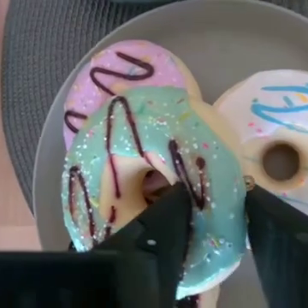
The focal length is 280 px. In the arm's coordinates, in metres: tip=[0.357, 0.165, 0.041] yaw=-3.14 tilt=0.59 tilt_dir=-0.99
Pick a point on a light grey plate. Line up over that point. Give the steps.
Light grey plate: pixel (209, 25)
Going straight down, the gripper lands at: (218, 201)
Offset right in the picture ≈ -0.012 m
Offset up in the picture ≈ 0.092 m
Picture right, in the arm's axes = (cos(yaw), sin(yaw)) = (cos(-3.14), sin(-3.14)) = (-1.000, -0.002)
Picture up, in the arm's axes = (-sin(yaw), cos(yaw)) = (0.002, -1.000)
Move = offset right × picture right + offset up × picture up = -0.012 × (-1.000, -0.002) + 0.092 × (0.002, -1.000) = (0.012, -0.092) m
Target = tip + move = (0.357, 0.165) + (0.012, -0.092) = (0.369, 0.073) m
Distance to move = √(0.012² + (-0.092)²) = 0.093 m
Already lined up (within 0.02 m)? 0.093 ≥ 0.02, so no
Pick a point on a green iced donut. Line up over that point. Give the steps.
Green iced donut: pixel (135, 136)
Going straight down, the gripper lands at: (218, 201)
Offset right in the picture ≈ -0.025 m
Offset up in the picture ≈ 0.023 m
Picture right, in the arm's axes = (cos(yaw), sin(yaw)) = (cos(-3.14), sin(-3.14)) = (-1.000, -0.002)
Picture up, in the arm's axes = (-sin(yaw), cos(yaw)) = (0.002, -1.000)
Move = offset right × picture right + offset up × picture up = -0.025 × (-1.000, -0.002) + 0.023 × (0.002, -1.000) = (0.025, -0.023) m
Target = tip + move = (0.357, 0.165) + (0.025, -0.023) = (0.382, 0.142) m
Distance to move = √(0.025² + (-0.023)²) = 0.034 m
Already lined up (within 0.02 m)? 0.034 ≥ 0.02, so no
